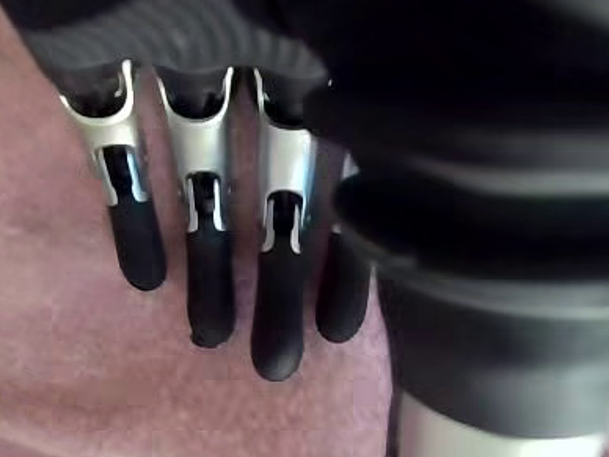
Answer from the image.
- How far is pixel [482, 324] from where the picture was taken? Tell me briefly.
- 0.063m from the camera.
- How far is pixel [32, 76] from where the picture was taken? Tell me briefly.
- 0.124m from the camera.
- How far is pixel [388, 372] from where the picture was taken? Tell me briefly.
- 0.122m from the camera.
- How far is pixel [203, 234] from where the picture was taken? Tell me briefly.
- 0.127m from the camera.
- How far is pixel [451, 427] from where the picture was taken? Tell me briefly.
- 0.071m from the camera.
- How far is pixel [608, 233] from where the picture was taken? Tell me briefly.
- 0.059m from the camera.
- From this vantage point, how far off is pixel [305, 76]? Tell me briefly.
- Somewhere near 0.103m.
